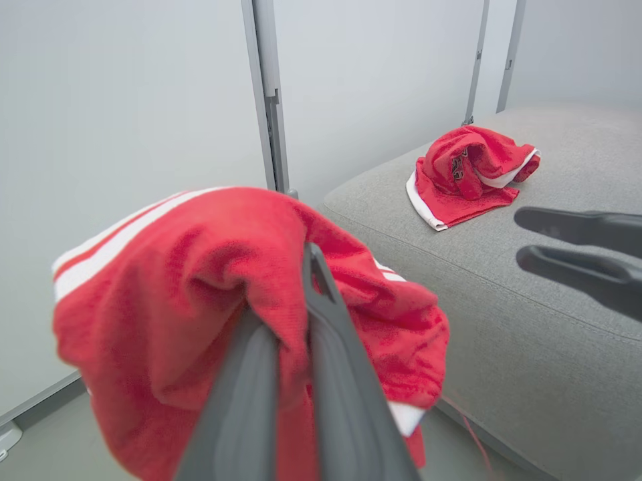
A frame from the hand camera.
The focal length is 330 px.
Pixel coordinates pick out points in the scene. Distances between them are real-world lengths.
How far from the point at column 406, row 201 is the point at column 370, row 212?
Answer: About 0.059 metres apart.
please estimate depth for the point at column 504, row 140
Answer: Roughly 0.486 metres.
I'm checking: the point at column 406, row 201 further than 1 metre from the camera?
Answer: No
